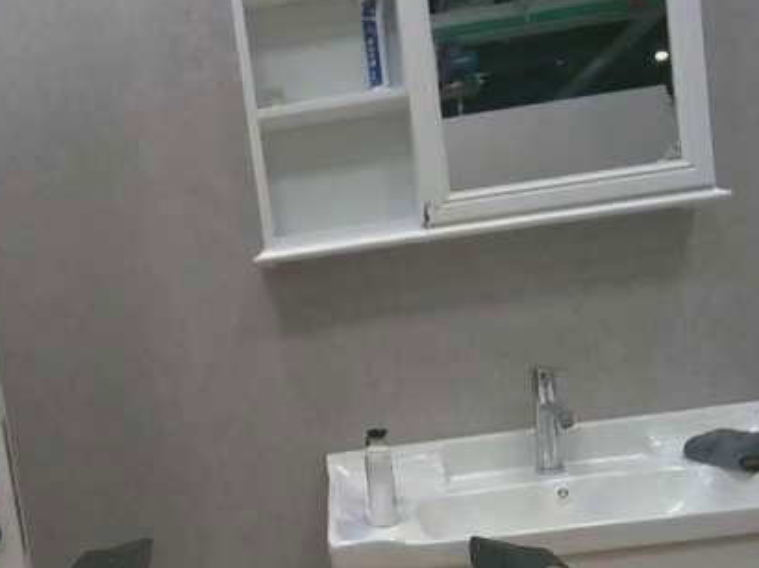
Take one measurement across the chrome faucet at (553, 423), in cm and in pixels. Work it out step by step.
Real span ≈ 18.3 cm
Opposite edges: (551, 368), (556, 473)
Span in pixels = √((556 − 551)² + (473 − 368)²) = 105 px
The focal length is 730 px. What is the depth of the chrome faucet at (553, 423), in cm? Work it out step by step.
Distance = focal length × real span ÷ span in pixels = 730 × 18.3 ÷ 105 = 127.2 cm
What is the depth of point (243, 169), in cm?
129.1
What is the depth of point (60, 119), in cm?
130.1
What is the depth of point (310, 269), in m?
1.299
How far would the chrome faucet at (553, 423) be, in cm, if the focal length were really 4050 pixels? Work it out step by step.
Distance = focal length × real span ÷ span in pixels = 4050 × 18.3 ÷ 105 = 705.9 cm
